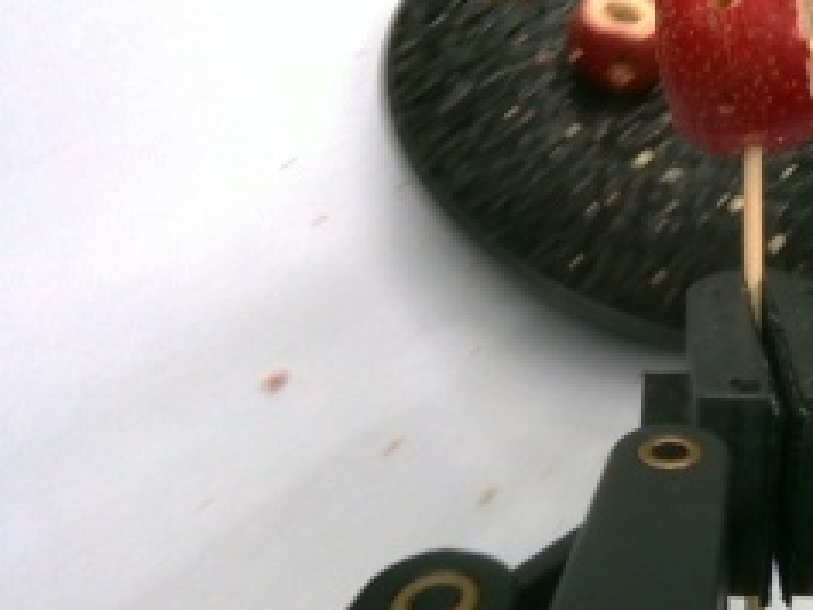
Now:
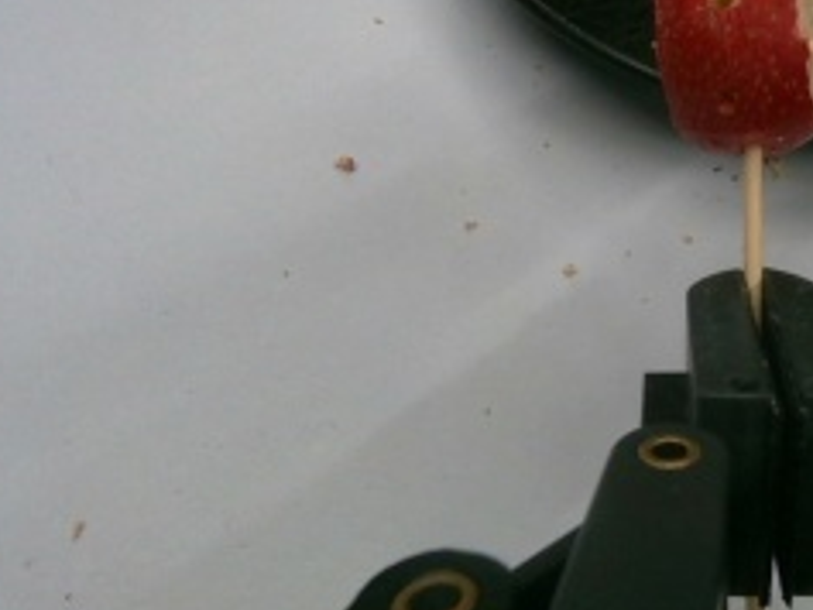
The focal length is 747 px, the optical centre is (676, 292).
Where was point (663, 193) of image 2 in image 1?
[586, 401]
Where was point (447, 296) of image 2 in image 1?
[362, 522]
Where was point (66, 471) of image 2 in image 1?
out of view
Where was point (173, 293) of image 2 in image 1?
[88, 525]
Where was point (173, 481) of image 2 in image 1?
out of view
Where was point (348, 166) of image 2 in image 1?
[276, 378]
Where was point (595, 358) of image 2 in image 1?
hidden
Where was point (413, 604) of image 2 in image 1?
on the gripper
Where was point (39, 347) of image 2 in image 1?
out of view
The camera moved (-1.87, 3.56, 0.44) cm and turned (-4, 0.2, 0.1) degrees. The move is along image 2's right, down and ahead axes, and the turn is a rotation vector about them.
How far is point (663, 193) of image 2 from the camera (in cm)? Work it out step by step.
Same point in image 1: (586, 401)
Lens distortion: small
Corrected for the turn = (586, 401) rotated by (4, -0.2, -0.1) degrees = (584, 348)
Disparity in y = 348 - 193 = 155 px
Pixels from centre = 348 - 292 = 56 px
Depth = (focal length * move down - pixels from centre * move ahead) / disparity = (747 * 3.56 - 56 * 0.44) / 155 = (2659.32 - 24.64) / 155 = 2634.68 / 155 = 17.0 cm
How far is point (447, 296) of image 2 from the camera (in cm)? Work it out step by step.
Same point in image 1: (362, 522)
Lens distortion: small
Corrected for the turn = (362, 522) rotated by (4, -0.2, -0.1) degrees = (365, 467)
Disparity in y = 467 - 296 = 171 px
Pixels from centre = 467 - 292 = 175 px
Depth = (focal length * move down - pixels from centre * move ahead) / disparity = (747 * 3.56 - 175 * 0.44) / 171 = (2659.32 - 77) / 171 = 2582.32 / 171 = 15.1 cm
